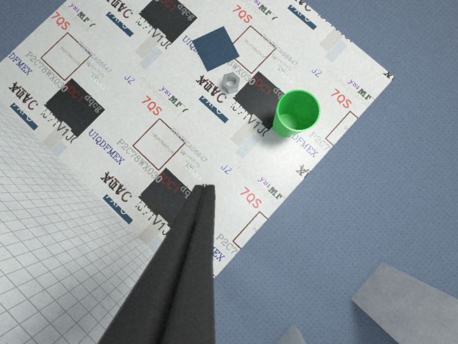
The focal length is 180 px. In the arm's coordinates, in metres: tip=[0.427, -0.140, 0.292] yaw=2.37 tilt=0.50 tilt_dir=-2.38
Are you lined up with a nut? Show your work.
Nut: at (230, 78)
Going straight down, the gripper lands at: (222, 187)
Error right in the picture ≈ 0.020 m
Error up in the picture ≈ 0.256 m
Picture right, in the arm's axes = (cos(yaw), sin(yaw)) = (cos(2.37), sin(2.37)) = (-0.717, 0.697)
Picture up, in the arm's axes = (-sin(yaw), cos(yaw)) = (-0.697, -0.717)
Move = error right · picture right + error up · picture up = 0.020 · (-0.717, 0.697) + 0.256 · (-0.697, -0.717) = (-0.193, -0.170) m
New position = tip + move = (0.427, -0.140) + (-0.193, -0.170) = (0.234, -0.310) m
Distance to move = √((-0.193)² + (-0.170)²) = 0.257 m
Lined up (within 0.02 m)? 0.257 ≥ 0.02, so no
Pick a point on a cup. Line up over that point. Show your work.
Cup: at (296, 113)
Going straight down, the gripper lands at: (222, 187)
Error right in the picture ≈ 0.168 m
Error up in the picture ≈ 0.167 m
Picture right, in the arm's axes = (cos(yaw), sin(yaw)) = (cos(2.37), sin(2.37)) = (-0.717, 0.697)
Picture up, in the arm's axes = (-sin(yaw), cos(yaw)) = (-0.697, -0.717)
Move = error right · picture right + error up · picture up = 0.168 · (-0.717, 0.697) + 0.167 · (-0.697, -0.717) = (-0.237, -0.003) m
New position = tip + move = (0.427, -0.140) + (-0.237, -0.003) = (0.190, -0.143) m
Distance to move = √((-0.237)² + (-0.003)²) = 0.237 m
Already lined up (within 0.02 m)? 0.237 ≥ 0.02, so no
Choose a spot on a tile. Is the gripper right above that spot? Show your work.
Tile: at (215, 48)
Going straight down, the gripper lands at: (222, 187)
Error right in the picture ≈ -0.015 m
Error up in the picture ≈ 0.337 m
Picture right, in the arm's axes = (cos(yaw), sin(yaw)) = (cos(2.37), sin(2.37)) = (-0.717, 0.697)
Picture up, in the arm's axes = (-sin(yaw), cos(yaw)) = (-0.697, -0.717)
Move = error right · picture right + error up · picture up = -0.015 · (-0.717, 0.697) + 0.337 · (-0.697, -0.717) = (-0.224, -0.252) m
New position = tip + move = (0.427, -0.140) + (-0.224, -0.252) = (0.203, -0.392) m
Distance to move = √((-0.224)² + (-0.252)²) = 0.337 m
Lined up (within 0.02 m)? 0.337 ≥ 0.02, so no
